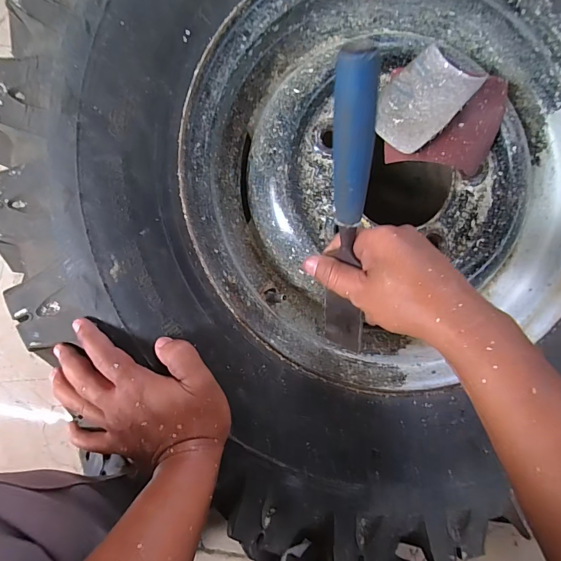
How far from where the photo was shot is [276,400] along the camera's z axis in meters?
0.338

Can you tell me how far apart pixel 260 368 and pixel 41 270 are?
21.0 centimetres

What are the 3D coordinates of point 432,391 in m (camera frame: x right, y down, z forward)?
(0.154, 0.113, 0.370)

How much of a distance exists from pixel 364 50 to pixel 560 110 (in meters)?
0.347

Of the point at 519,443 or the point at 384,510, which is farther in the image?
the point at 384,510

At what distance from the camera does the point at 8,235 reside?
0.319m

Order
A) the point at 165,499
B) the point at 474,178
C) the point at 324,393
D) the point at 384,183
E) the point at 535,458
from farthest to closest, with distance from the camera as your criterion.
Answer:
the point at 384,183 > the point at 474,178 > the point at 324,393 > the point at 165,499 > the point at 535,458

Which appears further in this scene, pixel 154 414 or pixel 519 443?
pixel 154 414

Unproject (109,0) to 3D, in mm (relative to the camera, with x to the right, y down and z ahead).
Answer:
(-142, -233, 303)

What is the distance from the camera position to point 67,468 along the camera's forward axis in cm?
51.5

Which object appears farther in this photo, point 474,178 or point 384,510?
point 474,178

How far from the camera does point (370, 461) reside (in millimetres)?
336

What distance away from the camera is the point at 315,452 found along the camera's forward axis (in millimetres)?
332

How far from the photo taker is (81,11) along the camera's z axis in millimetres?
305

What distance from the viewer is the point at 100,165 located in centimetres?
30.7

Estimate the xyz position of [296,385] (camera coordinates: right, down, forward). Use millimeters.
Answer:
(16, 100, 347)

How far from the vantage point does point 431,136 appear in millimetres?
354

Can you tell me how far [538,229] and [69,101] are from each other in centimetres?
49.9

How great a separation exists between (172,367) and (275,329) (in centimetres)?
11.1

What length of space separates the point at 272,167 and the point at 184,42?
0.440ft

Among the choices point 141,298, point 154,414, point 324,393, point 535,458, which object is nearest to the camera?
point 535,458

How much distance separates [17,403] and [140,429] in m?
0.337

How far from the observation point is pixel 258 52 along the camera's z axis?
38.4 cm
